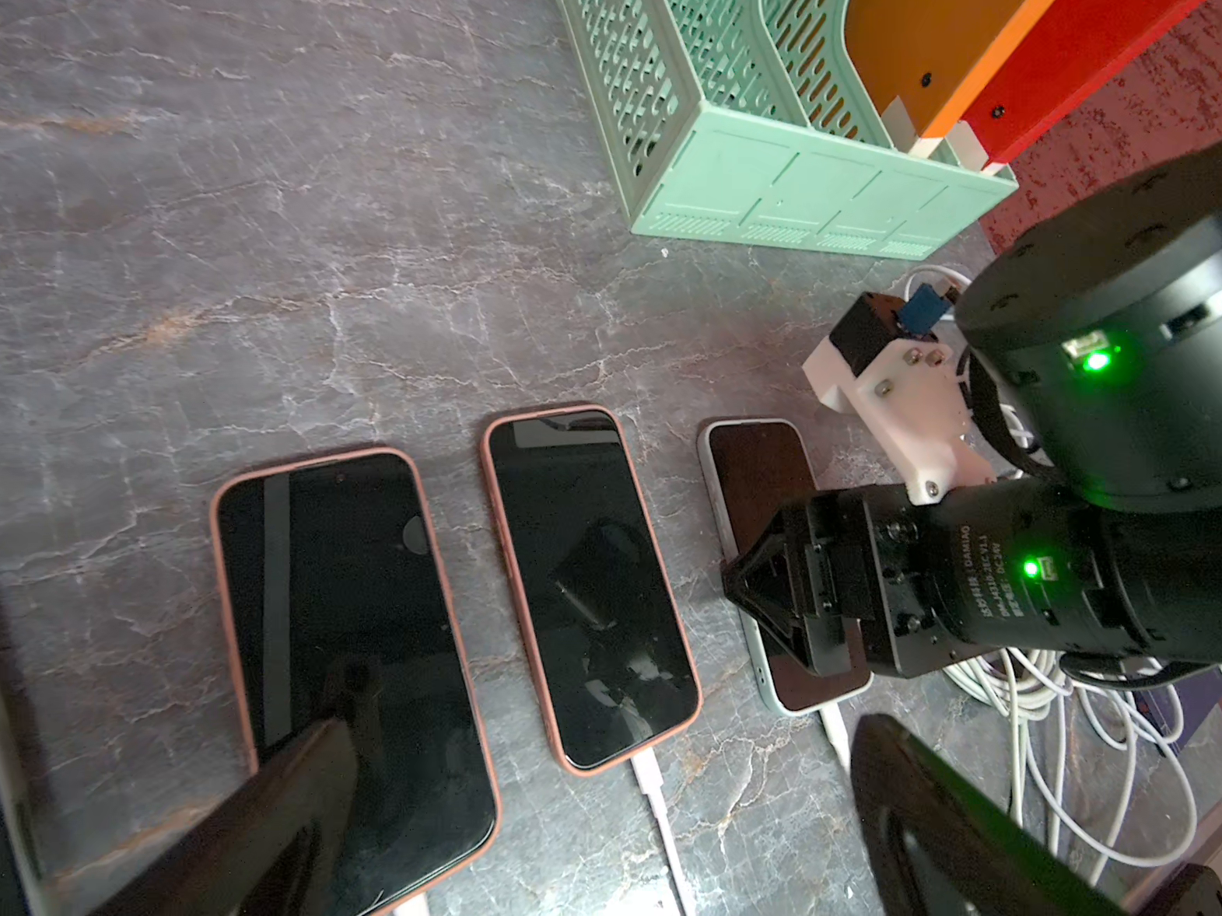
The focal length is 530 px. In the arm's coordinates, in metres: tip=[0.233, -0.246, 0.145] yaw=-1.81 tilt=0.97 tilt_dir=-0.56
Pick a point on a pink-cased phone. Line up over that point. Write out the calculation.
Pink-cased phone: pixel (589, 582)
Where the gripper would land: (460, 721)
Offset right in the image ≈ 0.054 m
Offset up in the image ≈ 0.054 m
Image right, in the arm's axes = (cos(yaw), sin(yaw)) = (cos(-1.81), sin(-1.81)) = (-0.237, -0.972)
Image up, in the arm's axes = (-sin(yaw), cos(yaw)) = (0.972, -0.237)
Move = offset right * image right + offset up * image up = 0.054 * (-0.237, -0.972) + 0.054 * (0.972, -0.237) = (0.040, -0.065) m
Target = tip + move = (0.233, -0.246) + (0.040, -0.065) = (0.273, -0.311) m
Distance to move = sqrt(0.040^2 + (-0.065)^2) = 0.076 m
Lined up before moving (within 0.02 m)? 0.076 >= 0.02, so no
